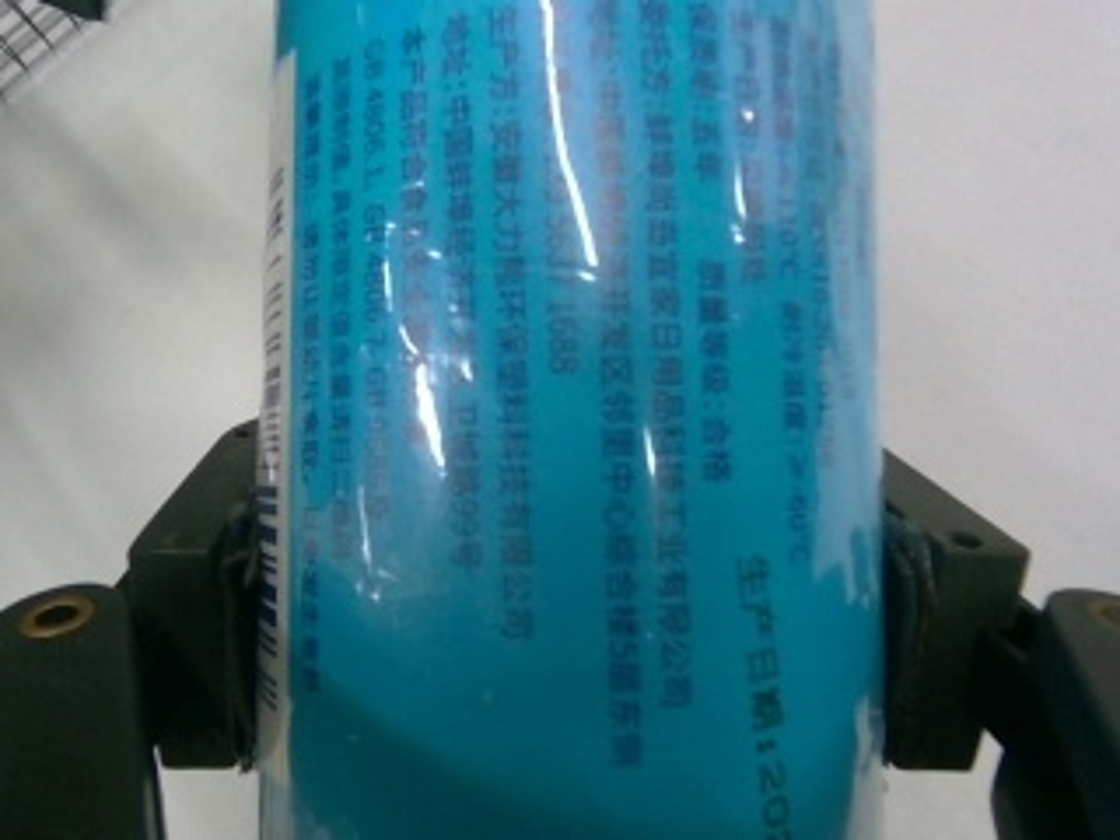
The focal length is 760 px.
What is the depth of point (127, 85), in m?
0.27
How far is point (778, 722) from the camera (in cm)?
5.9
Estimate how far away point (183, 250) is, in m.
0.24
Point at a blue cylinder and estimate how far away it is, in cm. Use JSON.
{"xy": [572, 351], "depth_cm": 5.6}
